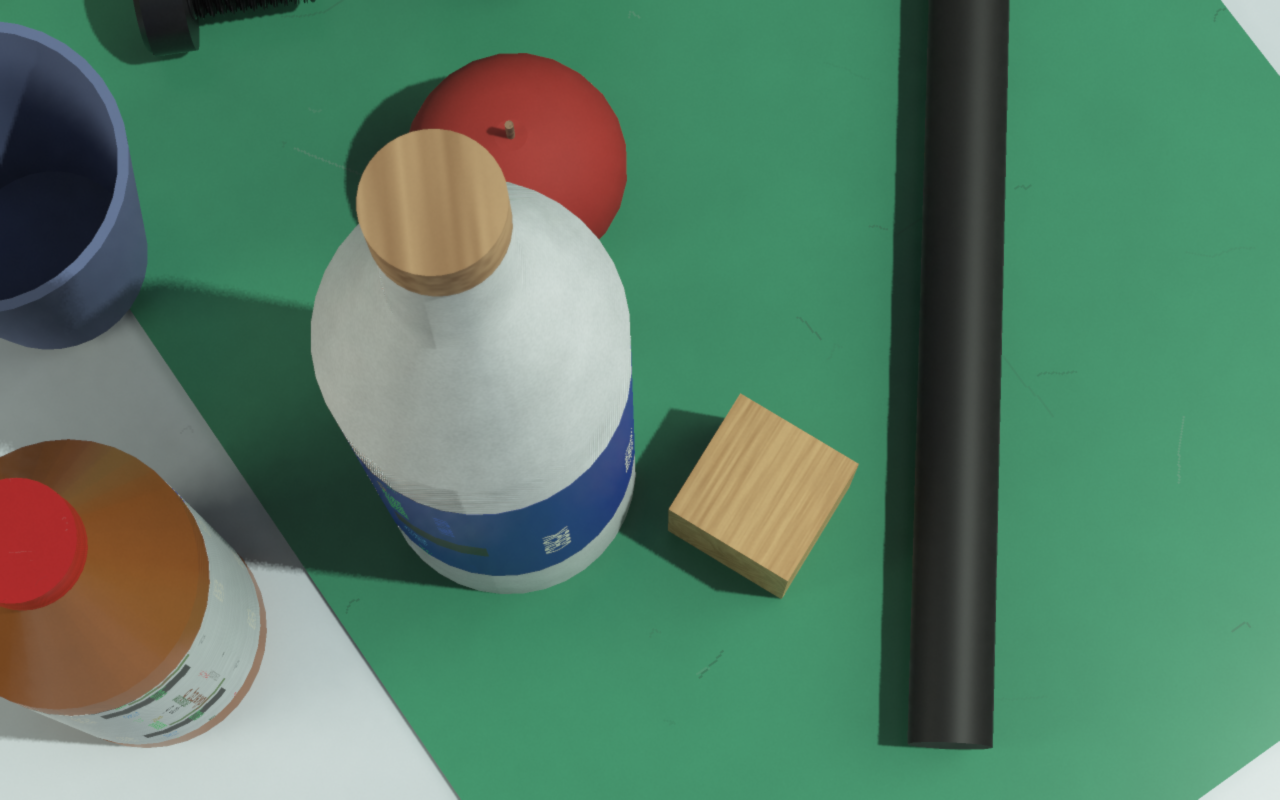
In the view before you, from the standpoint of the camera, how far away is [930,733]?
80.1 cm

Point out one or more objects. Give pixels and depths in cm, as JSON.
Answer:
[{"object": "bottle", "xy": [479, 366], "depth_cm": 61.1}]

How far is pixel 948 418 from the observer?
0.818m

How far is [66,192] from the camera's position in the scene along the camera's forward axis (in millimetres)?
855

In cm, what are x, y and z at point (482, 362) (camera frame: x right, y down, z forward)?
(-3.5, -0.8, 61.0)

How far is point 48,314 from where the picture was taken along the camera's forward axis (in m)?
0.778

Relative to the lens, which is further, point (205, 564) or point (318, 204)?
point (318, 204)

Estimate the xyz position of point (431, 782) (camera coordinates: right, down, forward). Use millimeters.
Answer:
(-62, 114, 824)

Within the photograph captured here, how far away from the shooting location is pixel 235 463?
84.2cm

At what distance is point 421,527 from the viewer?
73.6 cm

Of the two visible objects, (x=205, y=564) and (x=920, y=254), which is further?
(x=920, y=254)

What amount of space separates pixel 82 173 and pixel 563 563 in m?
0.197

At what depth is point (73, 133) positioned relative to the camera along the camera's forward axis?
2.699 ft

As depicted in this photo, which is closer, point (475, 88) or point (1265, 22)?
point (475, 88)

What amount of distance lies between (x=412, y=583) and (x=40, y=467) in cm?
16.4

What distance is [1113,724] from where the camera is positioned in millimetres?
825

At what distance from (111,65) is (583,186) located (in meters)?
0.167

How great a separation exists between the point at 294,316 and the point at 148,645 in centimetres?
17.7
